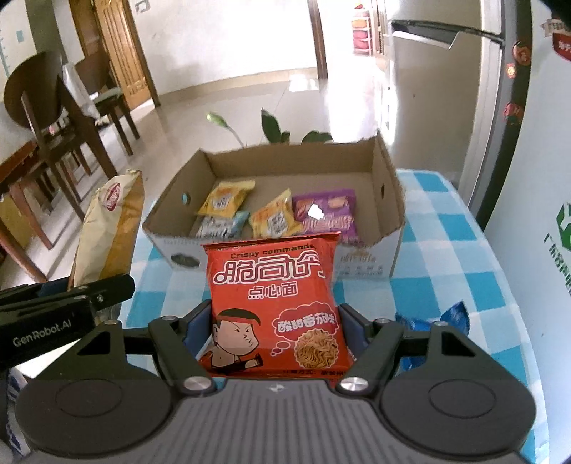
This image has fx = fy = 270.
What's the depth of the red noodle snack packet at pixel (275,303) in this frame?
Seen from the camera, the red noodle snack packet at pixel (275,303) lies at a depth of 128 millimetres.
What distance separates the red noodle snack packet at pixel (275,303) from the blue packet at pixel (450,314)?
Taking depth into account, the red noodle snack packet at pixel (275,303) and the blue packet at pixel (450,314) are 178 millimetres apart.
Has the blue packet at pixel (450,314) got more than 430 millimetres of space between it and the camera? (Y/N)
N
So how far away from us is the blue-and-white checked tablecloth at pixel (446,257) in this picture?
From the lens, the blue-and-white checked tablecloth at pixel (446,257) is about 295 millimetres away.
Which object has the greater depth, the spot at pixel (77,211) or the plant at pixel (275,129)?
Of the pair the spot at pixel (77,211) and the plant at pixel (275,129), the one farther out is the spot at pixel (77,211).
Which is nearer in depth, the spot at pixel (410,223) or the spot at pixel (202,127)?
Of the spot at pixel (410,223) and the spot at pixel (202,127), the one in front from the camera's view is the spot at pixel (410,223).
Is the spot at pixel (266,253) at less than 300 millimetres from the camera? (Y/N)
Y
